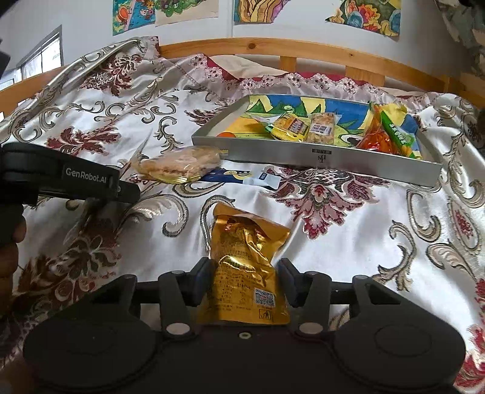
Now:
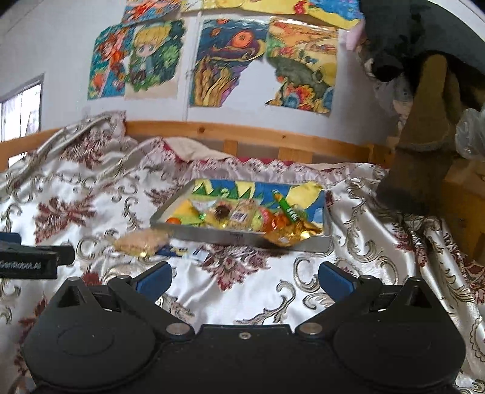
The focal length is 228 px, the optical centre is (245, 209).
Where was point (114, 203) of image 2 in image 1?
[144, 125]
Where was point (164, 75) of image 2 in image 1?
out of view
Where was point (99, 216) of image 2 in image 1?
[123, 140]
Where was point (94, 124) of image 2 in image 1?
[120, 49]
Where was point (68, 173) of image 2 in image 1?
[87, 102]
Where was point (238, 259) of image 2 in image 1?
[332, 187]
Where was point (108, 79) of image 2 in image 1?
[135, 10]
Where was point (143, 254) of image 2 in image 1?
[182, 179]
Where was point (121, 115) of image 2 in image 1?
[152, 39]
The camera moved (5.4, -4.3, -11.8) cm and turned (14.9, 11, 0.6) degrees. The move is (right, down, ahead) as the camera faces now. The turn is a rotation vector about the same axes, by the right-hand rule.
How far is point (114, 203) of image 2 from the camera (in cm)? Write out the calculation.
Same point in image 1: (144, 125)
Lens distortion: too large to triangulate
Estimated depth: about 46.1 cm
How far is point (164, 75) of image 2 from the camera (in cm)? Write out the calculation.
Same point in image 1: out of view, so can't triangulate
Estimated depth: about 72.8 cm
